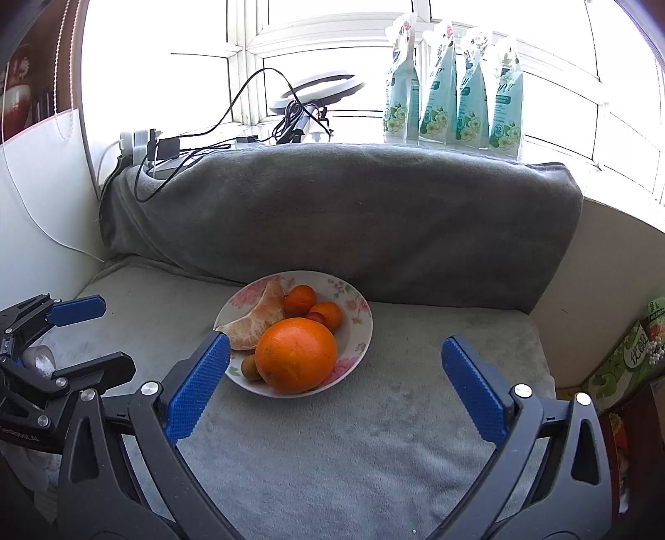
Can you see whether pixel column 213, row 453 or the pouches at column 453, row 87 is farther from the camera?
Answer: pouches at column 453, row 87
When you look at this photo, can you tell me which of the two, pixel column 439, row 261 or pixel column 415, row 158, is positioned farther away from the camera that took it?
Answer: pixel column 439, row 261
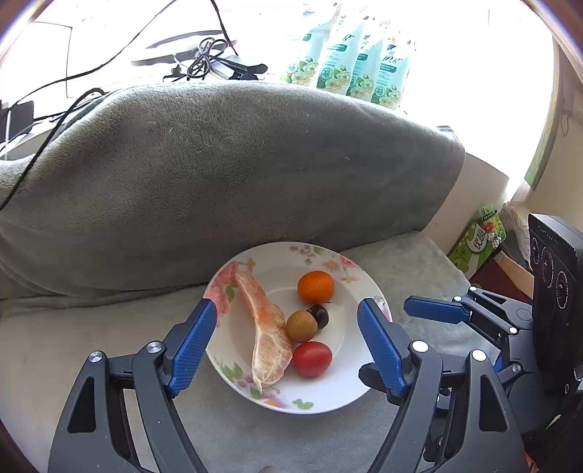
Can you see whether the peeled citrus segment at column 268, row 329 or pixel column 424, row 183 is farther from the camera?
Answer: pixel column 424, row 183
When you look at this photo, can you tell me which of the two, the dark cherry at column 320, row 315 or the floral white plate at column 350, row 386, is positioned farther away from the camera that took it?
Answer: dark cherry
